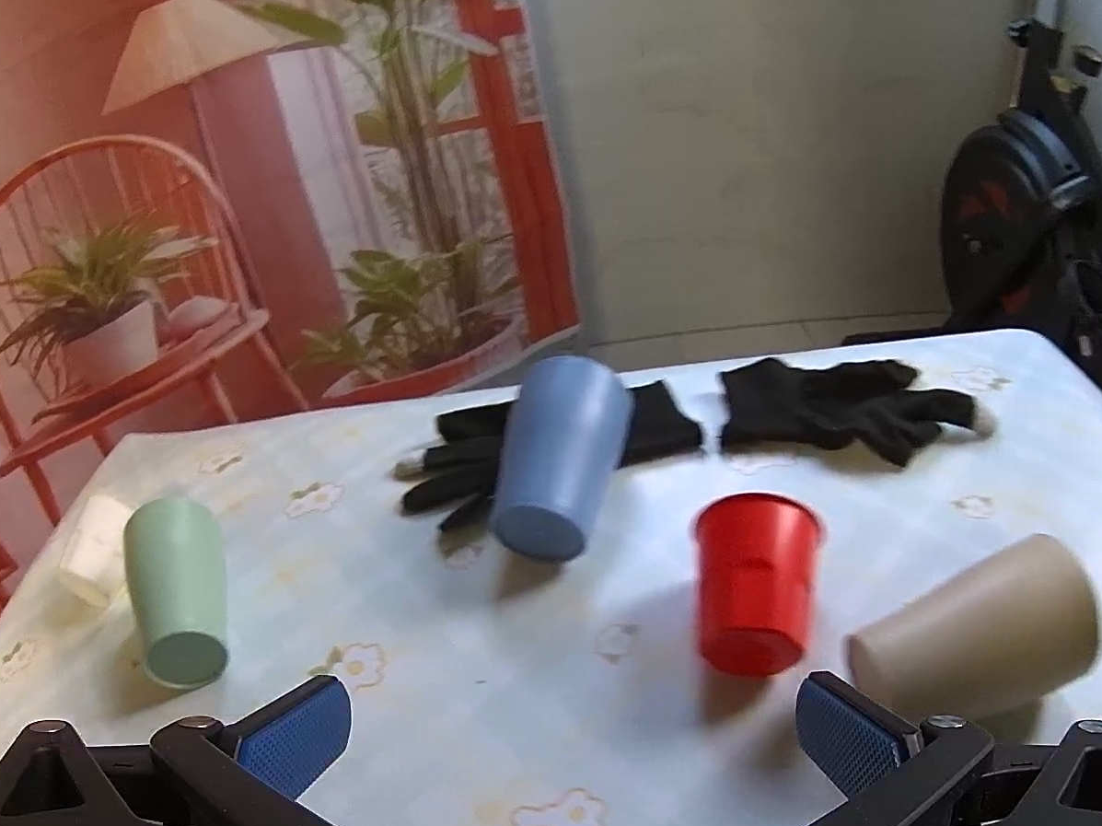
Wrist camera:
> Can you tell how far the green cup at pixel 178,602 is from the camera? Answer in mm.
318mm
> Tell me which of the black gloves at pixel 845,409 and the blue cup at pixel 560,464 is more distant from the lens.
the black gloves
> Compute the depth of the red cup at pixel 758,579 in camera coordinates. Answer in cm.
27.6cm
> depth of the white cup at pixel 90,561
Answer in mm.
372mm
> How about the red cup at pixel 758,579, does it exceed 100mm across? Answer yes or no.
no
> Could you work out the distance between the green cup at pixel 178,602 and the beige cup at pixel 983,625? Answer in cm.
37.9cm
